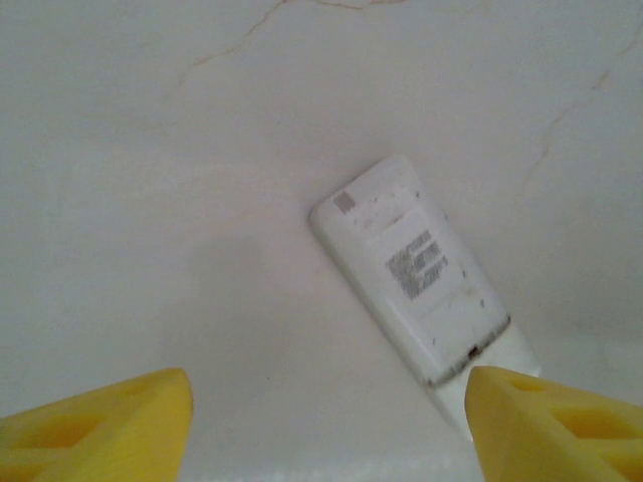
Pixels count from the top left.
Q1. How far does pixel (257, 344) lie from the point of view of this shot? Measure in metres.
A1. In camera coordinates, pixel (257, 344) has a depth of 0.176 m.

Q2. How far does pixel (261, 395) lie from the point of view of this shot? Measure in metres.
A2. In camera coordinates, pixel (261, 395) has a depth of 0.175 m.

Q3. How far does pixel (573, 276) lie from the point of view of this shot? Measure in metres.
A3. In camera coordinates, pixel (573, 276) has a depth of 0.217 m.

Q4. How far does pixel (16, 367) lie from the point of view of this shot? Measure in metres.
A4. In camera coordinates, pixel (16, 367) has a depth of 0.154 m.

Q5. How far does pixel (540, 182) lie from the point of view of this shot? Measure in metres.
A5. In camera coordinates, pixel (540, 182) has a depth of 0.215 m.

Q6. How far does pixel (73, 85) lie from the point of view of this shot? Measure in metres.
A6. In camera coordinates, pixel (73, 85) has a depth of 0.164 m.

